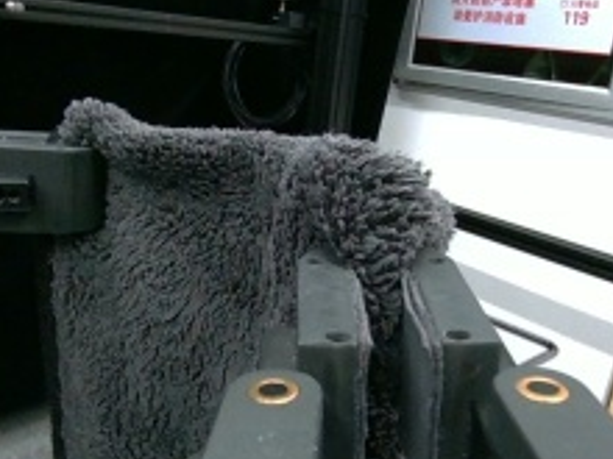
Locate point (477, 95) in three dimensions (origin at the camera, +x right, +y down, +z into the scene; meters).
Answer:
(0.423, -0.328, 1.499)

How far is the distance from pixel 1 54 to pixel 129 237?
1118mm

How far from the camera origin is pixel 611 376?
134.9cm

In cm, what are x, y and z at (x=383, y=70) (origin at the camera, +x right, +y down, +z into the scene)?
(18.1, -37.3, 144.1)

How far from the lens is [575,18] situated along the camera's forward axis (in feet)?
4.287

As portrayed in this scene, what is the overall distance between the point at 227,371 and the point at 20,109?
1186 mm

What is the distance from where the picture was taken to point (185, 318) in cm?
14.8

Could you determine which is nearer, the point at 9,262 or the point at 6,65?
the point at 6,65

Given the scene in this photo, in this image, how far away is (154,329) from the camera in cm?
15.8

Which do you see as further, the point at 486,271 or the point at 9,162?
the point at 486,271

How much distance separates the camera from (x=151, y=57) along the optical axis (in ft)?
4.332

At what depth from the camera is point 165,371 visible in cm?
15.5

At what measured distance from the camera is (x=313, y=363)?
7.6 cm

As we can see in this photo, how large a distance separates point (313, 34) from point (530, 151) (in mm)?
579

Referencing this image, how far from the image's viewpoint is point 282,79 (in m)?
1.558

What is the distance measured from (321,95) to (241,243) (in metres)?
1.354

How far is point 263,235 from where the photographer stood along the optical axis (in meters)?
0.122

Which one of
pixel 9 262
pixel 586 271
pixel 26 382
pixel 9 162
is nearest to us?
pixel 9 162

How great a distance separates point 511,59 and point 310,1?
19.26 inches

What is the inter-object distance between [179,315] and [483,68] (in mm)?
1473

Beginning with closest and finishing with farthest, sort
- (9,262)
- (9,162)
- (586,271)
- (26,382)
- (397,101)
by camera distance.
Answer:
(9,162), (586,271), (9,262), (26,382), (397,101)

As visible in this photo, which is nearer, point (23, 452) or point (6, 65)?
point (6, 65)

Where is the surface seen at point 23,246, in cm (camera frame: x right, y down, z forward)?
(-60.3, 3.7, 129.9)
